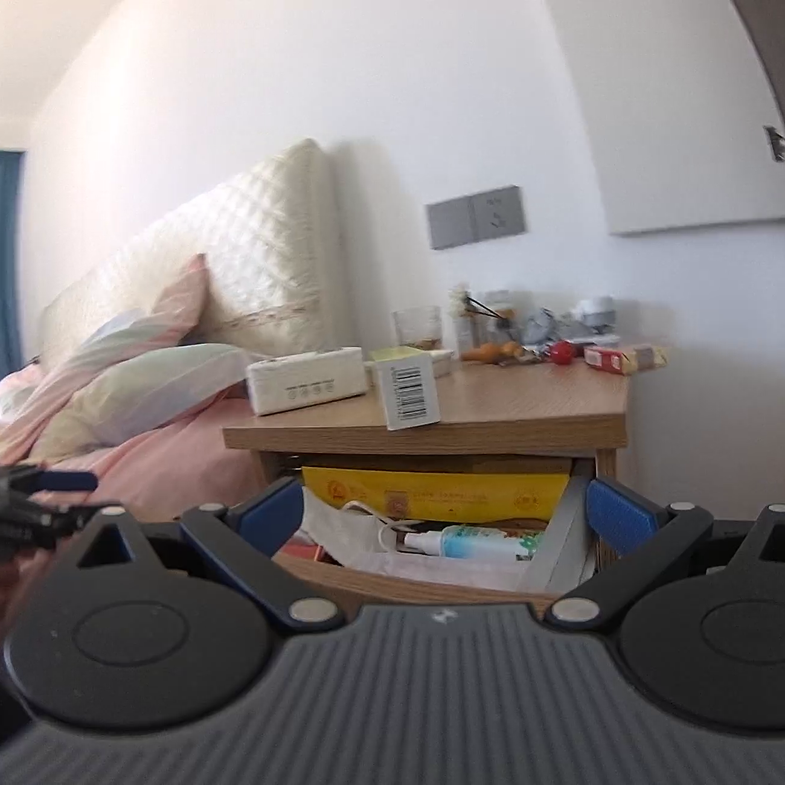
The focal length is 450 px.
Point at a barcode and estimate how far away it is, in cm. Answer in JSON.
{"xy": [406, 380], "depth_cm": 32.3}
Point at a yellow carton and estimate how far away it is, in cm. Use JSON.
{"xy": [400, 494], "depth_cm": 42.1}
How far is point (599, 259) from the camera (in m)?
0.699
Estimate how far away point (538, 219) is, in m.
0.726
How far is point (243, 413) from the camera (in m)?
0.642
